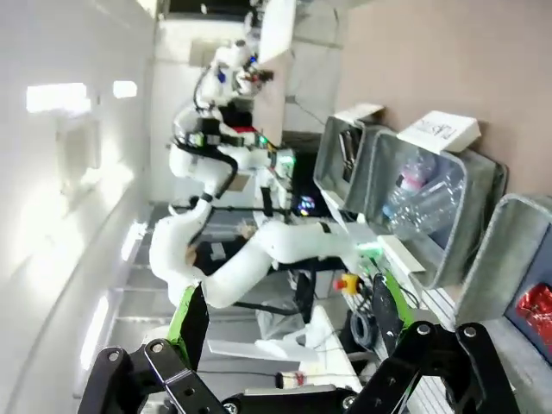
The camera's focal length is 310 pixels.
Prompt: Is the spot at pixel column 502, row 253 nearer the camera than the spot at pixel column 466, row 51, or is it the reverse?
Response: Between the spot at pixel column 502, row 253 and the spot at pixel column 466, row 51, the one more in the foreground is the spot at pixel column 502, row 253.

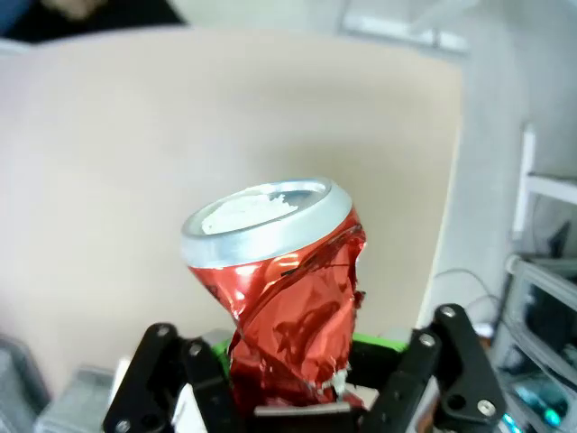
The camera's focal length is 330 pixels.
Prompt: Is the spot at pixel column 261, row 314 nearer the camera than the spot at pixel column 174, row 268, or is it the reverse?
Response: Between the spot at pixel column 261, row 314 and the spot at pixel column 174, row 268, the one more in the foreground is the spot at pixel column 261, row 314.

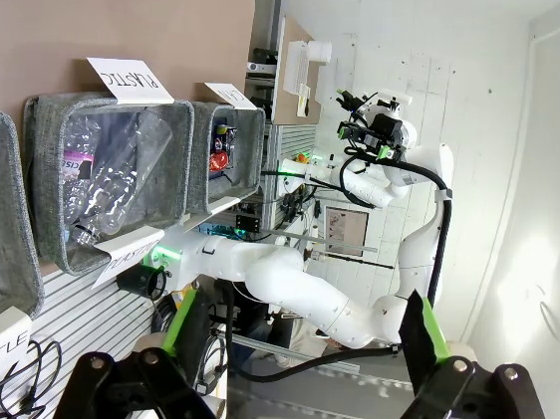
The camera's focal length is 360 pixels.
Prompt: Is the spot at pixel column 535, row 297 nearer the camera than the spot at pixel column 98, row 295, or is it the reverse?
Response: Between the spot at pixel column 535, row 297 and the spot at pixel column 98, row 295, the one more in the foreground is the spot at pixel column 98, row 295.

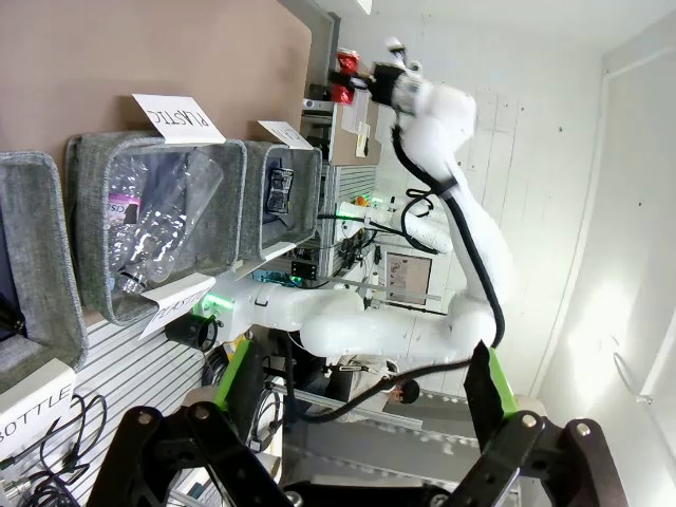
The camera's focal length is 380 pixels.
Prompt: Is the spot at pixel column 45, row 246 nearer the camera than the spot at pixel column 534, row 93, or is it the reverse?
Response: Between the spot at pixel column 45, row 246 and the spot at pixel column 534, row 93, the one more in the foreground is the spot at pixel column 45, row 246.

